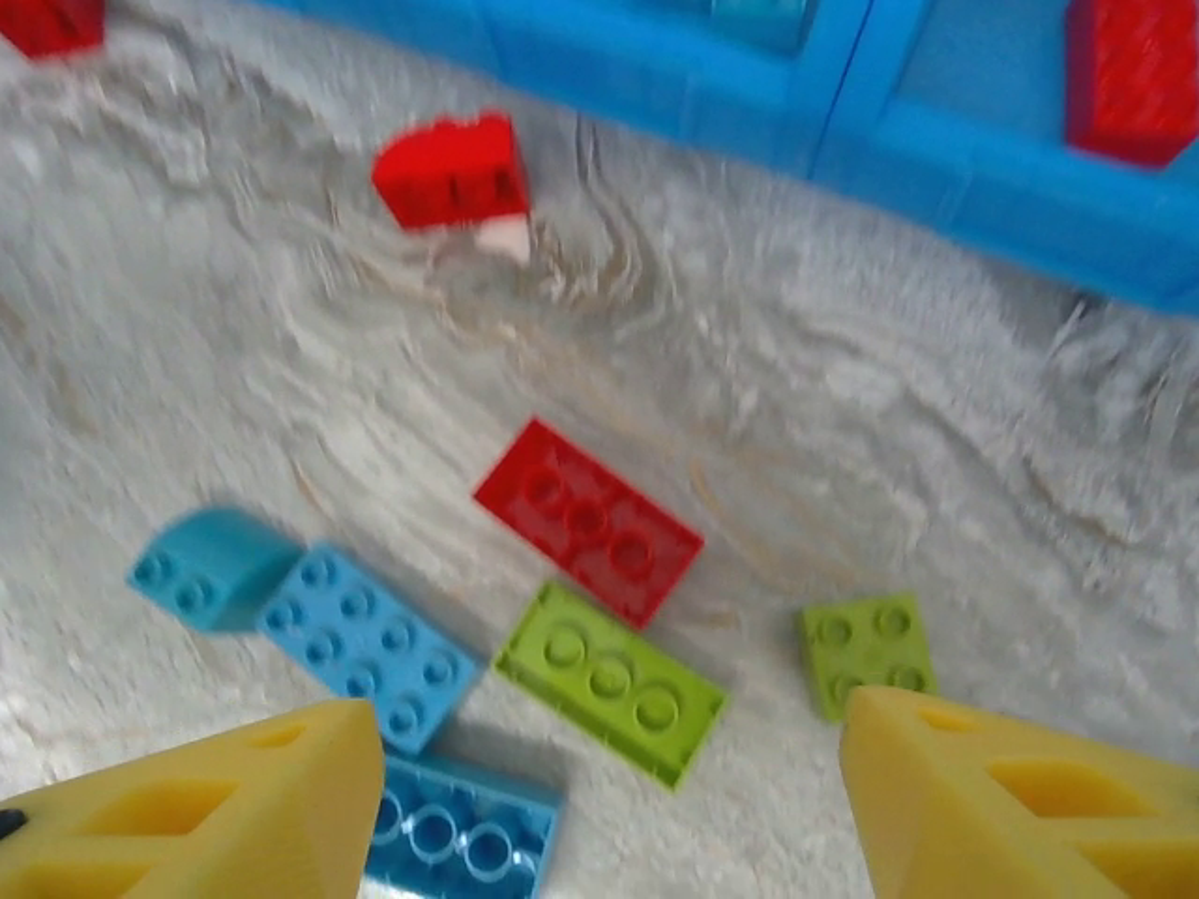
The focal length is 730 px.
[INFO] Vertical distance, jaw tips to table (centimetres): 13.4
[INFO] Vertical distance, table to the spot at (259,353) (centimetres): 0.0
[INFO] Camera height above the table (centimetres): 23.3
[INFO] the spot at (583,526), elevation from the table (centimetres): 1.9
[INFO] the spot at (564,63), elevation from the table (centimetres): 4.1
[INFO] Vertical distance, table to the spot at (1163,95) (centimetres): 2.3
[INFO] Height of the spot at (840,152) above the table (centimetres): 4.5
